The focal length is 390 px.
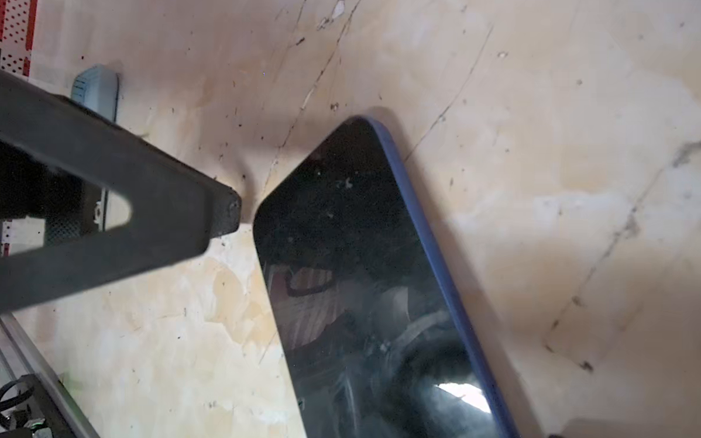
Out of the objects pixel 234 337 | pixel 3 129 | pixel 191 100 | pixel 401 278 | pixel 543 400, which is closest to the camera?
pixel 3 129

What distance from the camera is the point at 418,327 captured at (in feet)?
0.358

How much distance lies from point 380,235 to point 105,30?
1.048ft

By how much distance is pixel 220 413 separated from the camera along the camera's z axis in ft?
0.599

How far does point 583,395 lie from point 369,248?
0.219 ft

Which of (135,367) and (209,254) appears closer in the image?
(209,254)

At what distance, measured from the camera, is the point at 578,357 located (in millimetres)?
90

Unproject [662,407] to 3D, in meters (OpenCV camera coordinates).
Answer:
(0.067, 0.038, 0.078)

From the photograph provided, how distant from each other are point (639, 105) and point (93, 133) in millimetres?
115

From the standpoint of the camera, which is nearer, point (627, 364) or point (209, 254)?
point (627, 364)

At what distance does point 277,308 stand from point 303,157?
5.7 centimetres

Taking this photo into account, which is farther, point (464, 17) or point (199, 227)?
point (464, 17)

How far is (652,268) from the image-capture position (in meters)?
0.083

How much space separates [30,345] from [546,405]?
477 millimetres

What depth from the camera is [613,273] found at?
0.087 metres

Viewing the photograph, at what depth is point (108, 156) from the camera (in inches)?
3.13

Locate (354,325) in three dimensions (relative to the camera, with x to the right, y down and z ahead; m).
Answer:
(0.002, 0.032, 0.125)

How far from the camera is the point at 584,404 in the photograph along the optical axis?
3.45 inches

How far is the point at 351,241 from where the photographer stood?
0.128 meters

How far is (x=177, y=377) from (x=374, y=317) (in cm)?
14.5

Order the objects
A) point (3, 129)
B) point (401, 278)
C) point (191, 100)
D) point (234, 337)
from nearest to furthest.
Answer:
point (3, 129)
point (401, 278)
point (234, 337)
point (191, 100)

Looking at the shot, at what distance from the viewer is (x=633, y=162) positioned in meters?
0.087

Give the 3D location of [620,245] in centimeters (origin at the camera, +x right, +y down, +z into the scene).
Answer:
(6.2, 0.6, 8.7)
